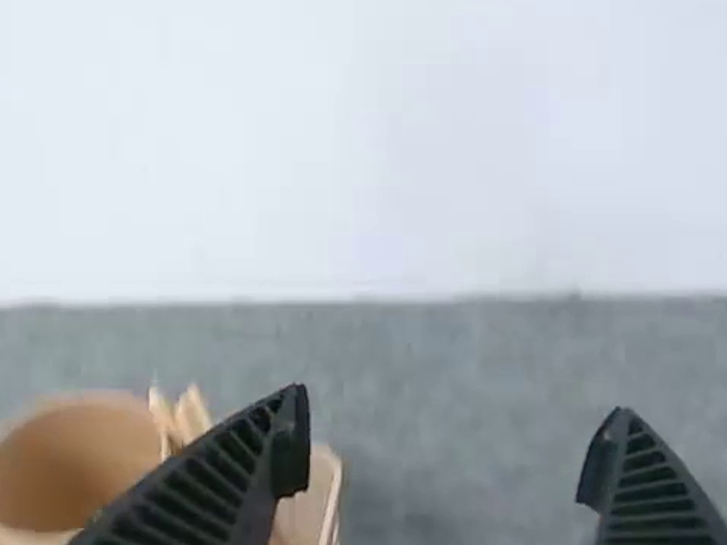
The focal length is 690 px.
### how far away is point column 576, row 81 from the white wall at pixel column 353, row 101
172 millimetres.

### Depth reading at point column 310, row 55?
522 millimetres.

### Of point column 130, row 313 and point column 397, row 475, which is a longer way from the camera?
Point column 130, row 313.

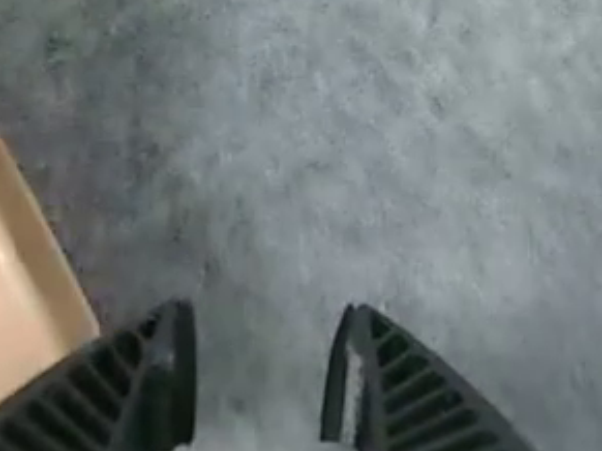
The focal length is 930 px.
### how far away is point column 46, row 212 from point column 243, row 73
56 millimetres.

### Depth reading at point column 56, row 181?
196 millimetres.

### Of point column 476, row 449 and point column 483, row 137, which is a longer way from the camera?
Point column 483, row 137.

